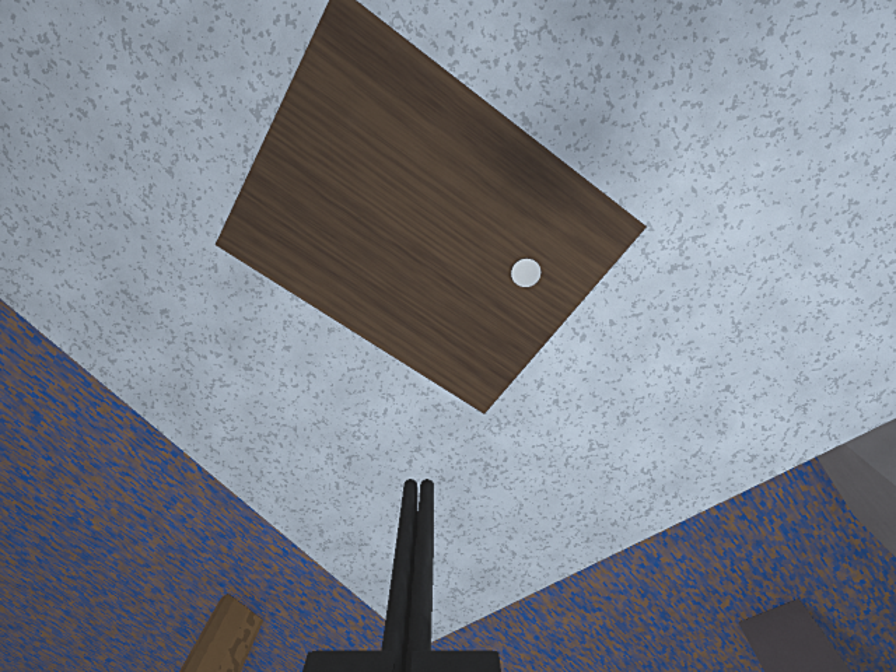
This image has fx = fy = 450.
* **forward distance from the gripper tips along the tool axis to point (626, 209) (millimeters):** 284
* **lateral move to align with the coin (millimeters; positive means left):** -78
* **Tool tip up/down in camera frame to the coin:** up
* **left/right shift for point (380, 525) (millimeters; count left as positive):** 67
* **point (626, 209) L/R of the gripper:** right
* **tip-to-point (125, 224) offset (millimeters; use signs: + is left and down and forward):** (275, -56, 317)
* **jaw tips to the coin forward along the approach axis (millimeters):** 292
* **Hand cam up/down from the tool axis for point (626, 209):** up
